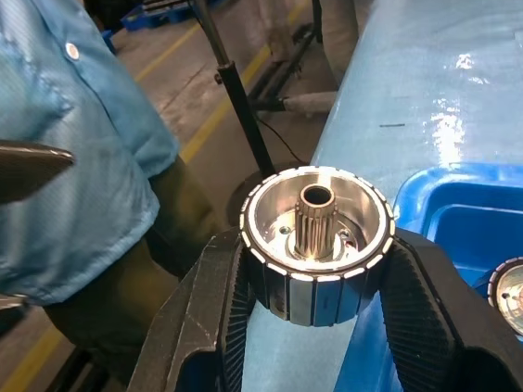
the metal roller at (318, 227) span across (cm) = 3.5
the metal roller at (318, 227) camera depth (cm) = 8.7
